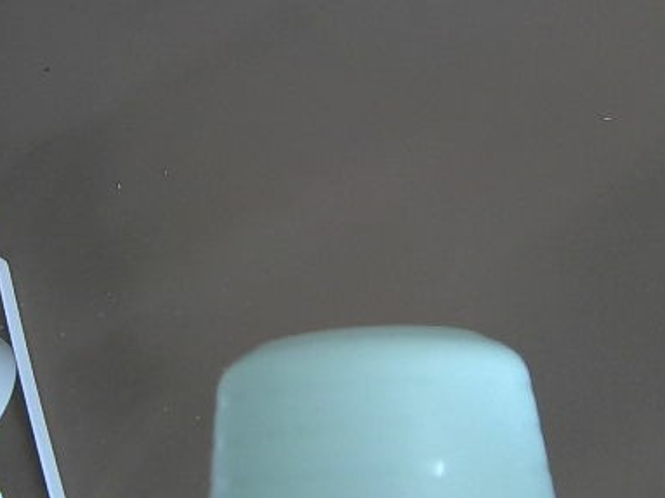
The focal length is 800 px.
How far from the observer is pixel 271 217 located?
459mm

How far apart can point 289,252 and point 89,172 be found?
0.147 m

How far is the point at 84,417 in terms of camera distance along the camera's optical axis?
0.426 metres

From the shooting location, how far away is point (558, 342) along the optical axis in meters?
0.398

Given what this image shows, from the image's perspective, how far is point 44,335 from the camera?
0.452 meters

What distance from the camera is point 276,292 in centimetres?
43.8

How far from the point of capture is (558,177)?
0.438 meters

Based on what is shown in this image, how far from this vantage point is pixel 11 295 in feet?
1.525

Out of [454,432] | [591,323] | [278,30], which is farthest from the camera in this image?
[278,30]

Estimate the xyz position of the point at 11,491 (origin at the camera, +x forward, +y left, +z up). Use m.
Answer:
(0.413, 0.163, -0.123)

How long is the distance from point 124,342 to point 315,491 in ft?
1.134

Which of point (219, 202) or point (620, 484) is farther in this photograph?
point (219, 202)

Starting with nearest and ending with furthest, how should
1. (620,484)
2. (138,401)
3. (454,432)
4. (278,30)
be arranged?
(454,432) < (620,484) < (138,401) < (278,30)

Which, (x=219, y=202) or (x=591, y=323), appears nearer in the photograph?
(x=591, y=323)

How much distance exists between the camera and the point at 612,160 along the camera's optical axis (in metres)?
0.436

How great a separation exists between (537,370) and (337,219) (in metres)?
0.134

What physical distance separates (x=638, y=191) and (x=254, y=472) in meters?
0.354

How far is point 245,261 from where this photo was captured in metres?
0.450

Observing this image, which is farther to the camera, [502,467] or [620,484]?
[620,484]

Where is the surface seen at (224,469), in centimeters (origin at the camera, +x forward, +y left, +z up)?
(12.8, 1.7, -3.4)

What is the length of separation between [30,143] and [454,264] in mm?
289

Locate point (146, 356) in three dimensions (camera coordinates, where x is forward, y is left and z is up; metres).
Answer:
(0.435, 0.100, -0.058)

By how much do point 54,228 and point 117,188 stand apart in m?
0.044
